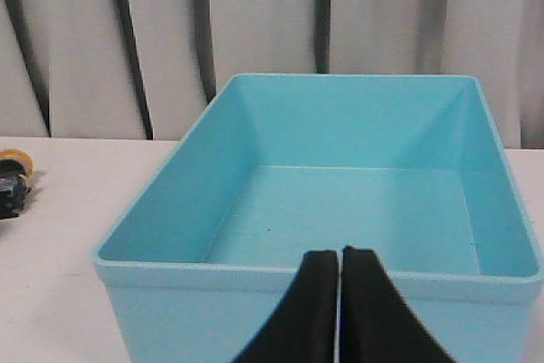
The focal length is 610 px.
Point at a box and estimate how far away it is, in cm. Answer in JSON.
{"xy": [295, 164], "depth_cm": 64.1}
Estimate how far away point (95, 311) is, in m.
0.450
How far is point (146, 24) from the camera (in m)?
0.645
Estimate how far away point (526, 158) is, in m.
0.653
